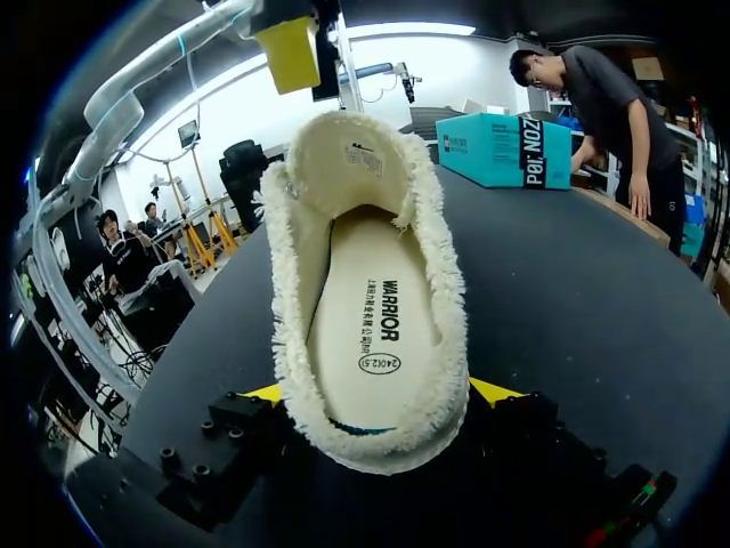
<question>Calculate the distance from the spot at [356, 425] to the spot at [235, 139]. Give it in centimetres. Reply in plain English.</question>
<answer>As the crow flies, the spot at [356, 425] to the spot at [235, 139] is 375.4 centimetres.</answer>
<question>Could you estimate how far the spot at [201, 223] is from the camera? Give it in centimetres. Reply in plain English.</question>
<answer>The range from the camera to the spot at [201, 223] is 249.6 centimetres.</answer>
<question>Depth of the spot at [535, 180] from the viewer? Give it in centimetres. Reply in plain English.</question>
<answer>The camera is separated from the spot at [535, 180] by 36.0 centimetres.</answer>
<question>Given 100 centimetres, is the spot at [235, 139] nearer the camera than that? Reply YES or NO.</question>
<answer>NO</answer>
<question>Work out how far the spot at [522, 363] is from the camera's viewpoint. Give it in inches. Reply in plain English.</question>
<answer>In this image, the depth of the spot at [522, 363] is roughly 4.3 inches.</answer>
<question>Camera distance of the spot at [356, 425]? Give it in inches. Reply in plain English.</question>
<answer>The estimated depth of the spot at [356, 425] from the camera is 2.6 inches.</answer>
